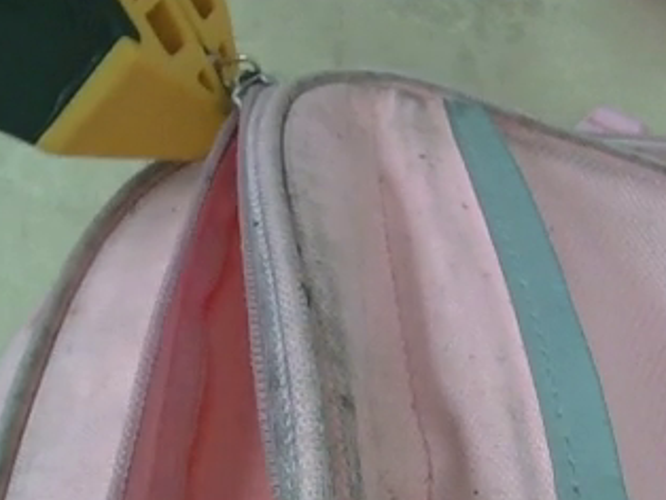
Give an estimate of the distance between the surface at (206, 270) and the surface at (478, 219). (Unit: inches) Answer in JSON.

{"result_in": 2.2}

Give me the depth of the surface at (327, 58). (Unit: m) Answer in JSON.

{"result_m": 0.425}

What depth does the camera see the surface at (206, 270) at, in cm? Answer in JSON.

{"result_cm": 16.4}

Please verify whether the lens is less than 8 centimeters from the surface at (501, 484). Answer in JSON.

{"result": false}

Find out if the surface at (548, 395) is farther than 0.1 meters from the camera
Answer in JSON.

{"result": true}

